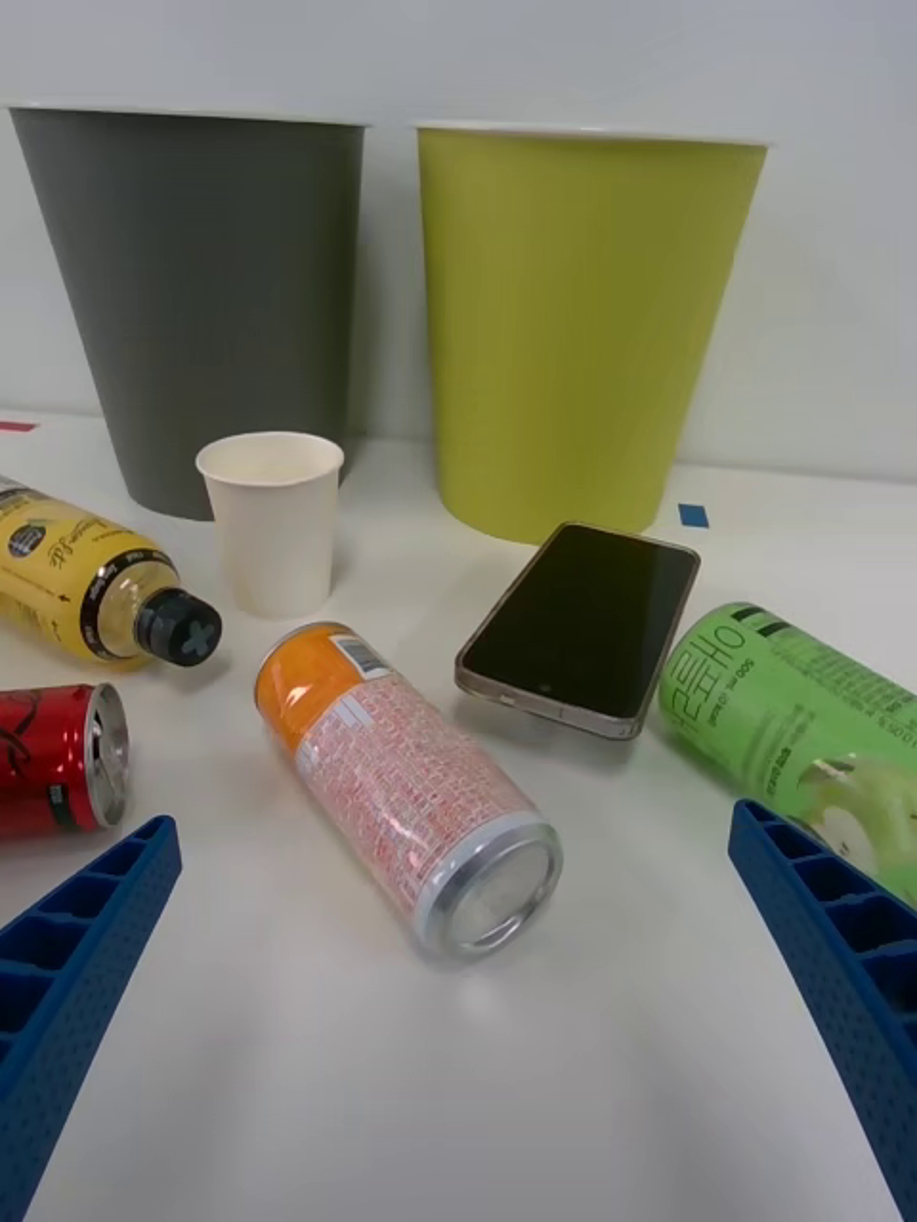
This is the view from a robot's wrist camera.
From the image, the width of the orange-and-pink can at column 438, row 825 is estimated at 53 millimetres.
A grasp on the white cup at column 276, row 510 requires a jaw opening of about 57 millimetres.
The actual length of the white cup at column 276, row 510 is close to 99 millimetres.
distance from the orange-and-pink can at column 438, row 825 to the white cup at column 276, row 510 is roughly 190 millimetres
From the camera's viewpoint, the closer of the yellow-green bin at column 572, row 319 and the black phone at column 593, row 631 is the black phone.
